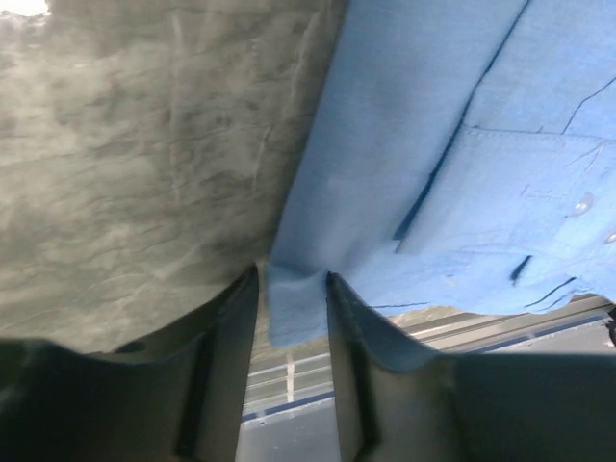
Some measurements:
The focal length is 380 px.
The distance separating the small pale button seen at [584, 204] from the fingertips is 12 centimetres.
